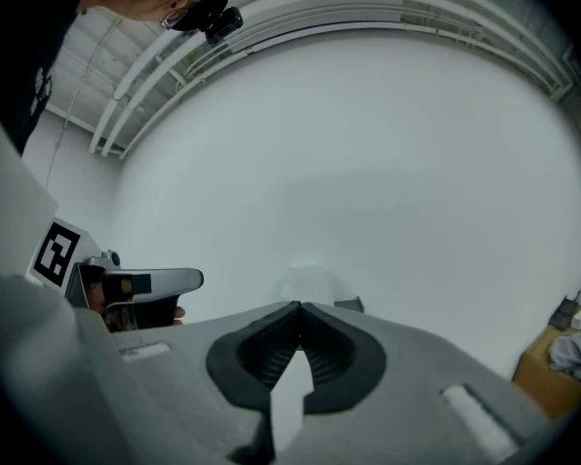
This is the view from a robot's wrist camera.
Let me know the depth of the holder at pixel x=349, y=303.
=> approx. 12 inches
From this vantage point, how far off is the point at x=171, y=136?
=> approx. 30 inches
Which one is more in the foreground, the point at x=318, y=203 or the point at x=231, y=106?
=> the point at x=318, y=203
